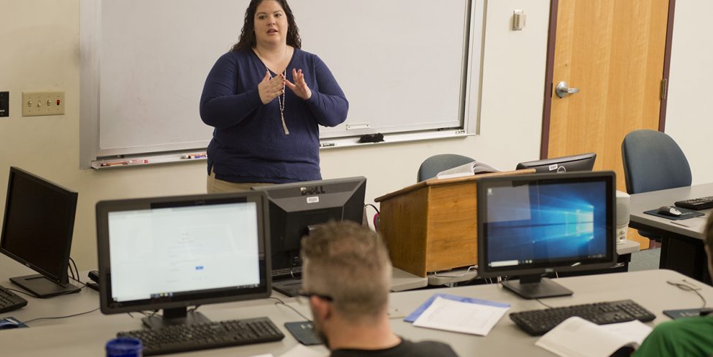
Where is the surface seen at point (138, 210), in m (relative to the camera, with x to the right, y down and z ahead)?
(-0.63, 0.09, 2.68)

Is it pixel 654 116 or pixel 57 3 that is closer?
pixel 57 3

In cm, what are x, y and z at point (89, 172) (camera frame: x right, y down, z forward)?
(-127, -3, 441)

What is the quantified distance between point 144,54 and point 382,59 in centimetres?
141

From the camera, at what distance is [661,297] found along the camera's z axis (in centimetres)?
320

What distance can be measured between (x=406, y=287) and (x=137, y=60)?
1.92m

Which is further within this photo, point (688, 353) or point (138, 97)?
point (138, 97)

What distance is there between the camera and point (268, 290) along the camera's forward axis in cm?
283

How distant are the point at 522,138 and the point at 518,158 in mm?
126

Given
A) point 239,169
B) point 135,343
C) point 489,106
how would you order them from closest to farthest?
point 135,343 < point 239,169 < point 489,106

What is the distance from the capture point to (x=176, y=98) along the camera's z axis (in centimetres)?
459

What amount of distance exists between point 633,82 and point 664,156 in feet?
3.83

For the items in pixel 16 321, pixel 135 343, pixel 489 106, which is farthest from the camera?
pixel 489 106

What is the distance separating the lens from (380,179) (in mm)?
5355

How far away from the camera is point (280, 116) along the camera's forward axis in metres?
4.08

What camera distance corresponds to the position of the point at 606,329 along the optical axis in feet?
9.24

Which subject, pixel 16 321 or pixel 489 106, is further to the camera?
pixel 489 106

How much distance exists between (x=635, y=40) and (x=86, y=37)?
3637 millimetres

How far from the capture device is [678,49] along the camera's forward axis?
644 centimetres

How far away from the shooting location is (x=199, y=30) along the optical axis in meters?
4.59

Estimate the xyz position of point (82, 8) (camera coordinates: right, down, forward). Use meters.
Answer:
(-1.25, -0.78, 4.24)

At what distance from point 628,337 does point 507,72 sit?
313 cm

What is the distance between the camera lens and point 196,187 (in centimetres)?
474
